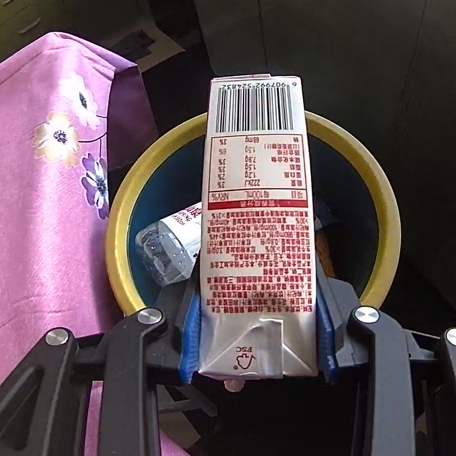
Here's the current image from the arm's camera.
1. I'm curious how wide the red-white carton is. A rough figure will do.
4 cm
2. Which one is more distant from the lens: the red-white carton or the round yellow-rimmed bin?
the round yellow-rimmed bin
3. Q: distance between the red-white carton at (x=259, y=268) and the round yellow-rimmed bin at (x=164, y=181)? A rough figure will do.
22 cm
